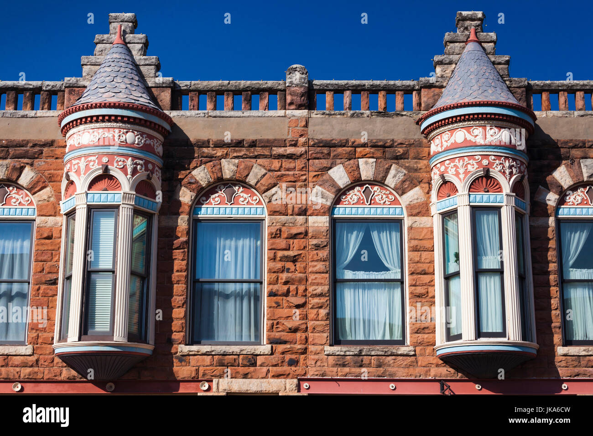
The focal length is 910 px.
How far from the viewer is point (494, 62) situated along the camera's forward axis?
18.7 meters

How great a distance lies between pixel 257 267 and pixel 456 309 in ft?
12.8

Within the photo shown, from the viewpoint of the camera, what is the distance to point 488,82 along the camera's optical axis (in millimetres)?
17797

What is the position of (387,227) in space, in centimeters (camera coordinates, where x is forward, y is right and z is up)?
(1789, 180, -19)

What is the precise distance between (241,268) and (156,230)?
5.88 ft

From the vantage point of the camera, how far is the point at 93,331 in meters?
16.3

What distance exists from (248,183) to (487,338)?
18.0 ft

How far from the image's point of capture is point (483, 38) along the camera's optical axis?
18875 mm

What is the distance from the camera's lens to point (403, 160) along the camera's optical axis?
18.1 m

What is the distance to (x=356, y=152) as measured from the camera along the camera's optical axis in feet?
59.4

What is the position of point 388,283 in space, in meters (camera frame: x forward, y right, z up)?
(17.58, 1.79, -1.27)

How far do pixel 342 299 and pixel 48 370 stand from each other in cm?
568

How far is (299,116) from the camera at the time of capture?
18.3m

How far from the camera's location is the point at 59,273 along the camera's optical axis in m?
17.4

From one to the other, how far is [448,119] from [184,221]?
548 centimetres

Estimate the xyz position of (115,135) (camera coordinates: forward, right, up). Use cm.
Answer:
(1728, -345, 157)

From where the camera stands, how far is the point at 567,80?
18.8 m

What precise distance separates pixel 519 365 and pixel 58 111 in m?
10.4
